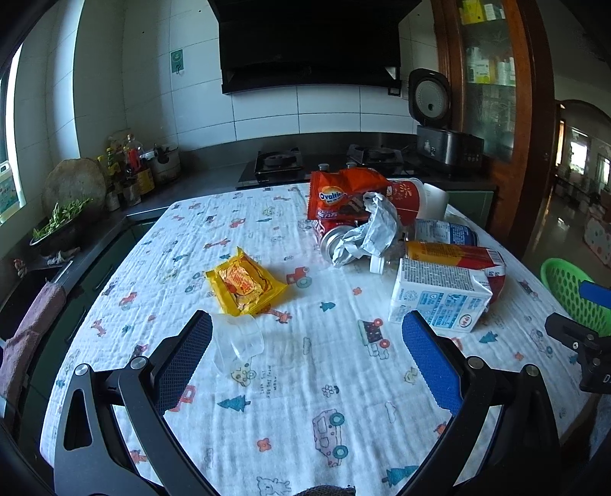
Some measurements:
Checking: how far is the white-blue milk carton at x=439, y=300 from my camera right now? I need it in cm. 20.5 centimetres.
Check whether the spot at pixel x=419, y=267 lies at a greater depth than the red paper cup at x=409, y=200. Nope.
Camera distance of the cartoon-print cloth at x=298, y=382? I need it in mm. 194 millimetres.
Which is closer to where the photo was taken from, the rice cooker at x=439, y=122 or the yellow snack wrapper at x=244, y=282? The yellow snack wrapper.
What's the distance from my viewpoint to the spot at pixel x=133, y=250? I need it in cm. 42.9 centimetres.
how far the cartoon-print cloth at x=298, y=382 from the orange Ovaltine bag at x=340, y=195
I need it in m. 0.214 metres.
